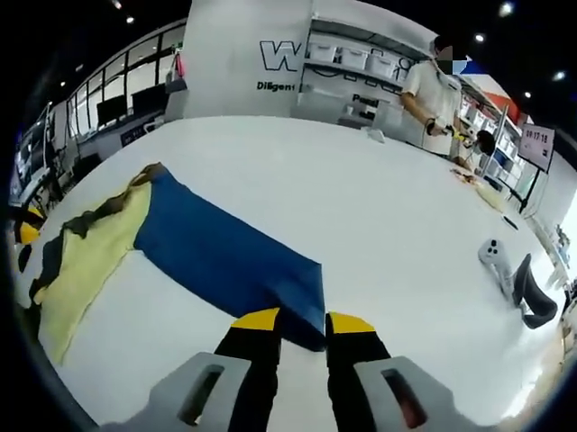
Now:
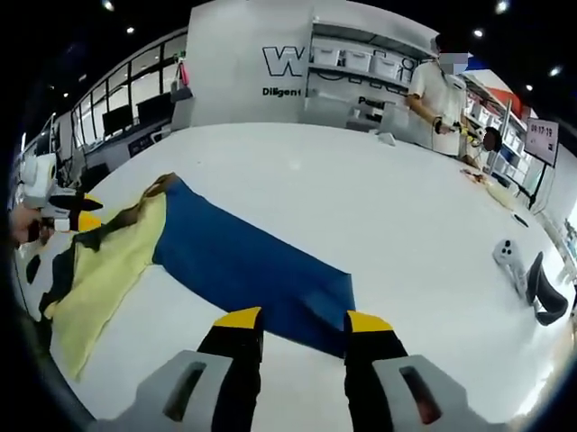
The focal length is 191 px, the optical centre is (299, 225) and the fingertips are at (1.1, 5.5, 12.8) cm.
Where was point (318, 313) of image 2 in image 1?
[289, 304]
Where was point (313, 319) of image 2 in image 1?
[284, 310]
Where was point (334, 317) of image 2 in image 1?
[304, 308]
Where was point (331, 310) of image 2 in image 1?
[301, 301]
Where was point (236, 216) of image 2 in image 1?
[217, 206]
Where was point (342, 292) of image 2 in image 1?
[312, 282]
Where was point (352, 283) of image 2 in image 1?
[321, 272]
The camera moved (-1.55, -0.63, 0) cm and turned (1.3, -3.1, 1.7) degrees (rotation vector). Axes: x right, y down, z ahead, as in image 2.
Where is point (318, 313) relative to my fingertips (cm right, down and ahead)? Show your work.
In image 1: (289, 304)
Lens distortion: too large to triangulate
Depth by eye ≈ 16.5 cm
Right of the camera ≈ 1.8 cm
Down from the camera ≈ 8.3 cm
Offset = (right, down, depth) - fingertips = (1.8, 8.3, 16.5) - (1.1, 5.5, 12.8) = (0.7, 2.8, 3.7) cm
Between the fingers? no
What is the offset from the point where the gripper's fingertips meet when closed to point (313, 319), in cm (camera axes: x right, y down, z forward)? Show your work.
In image 1: (284, 310)
Lens distortion: too large to triangulate
Depth by eye ≈ 16.5 cm
Right of the camera ≈ 1.3 cm
Down from the camera ≈ 9.0 cm
Offset = (right, down, depth) - fingertips = (1.3, 9.0, 16.5) - (1.1, 5.5, 12.8) = (0.2, 3.5, 3.7) cm
Between the fingers? no
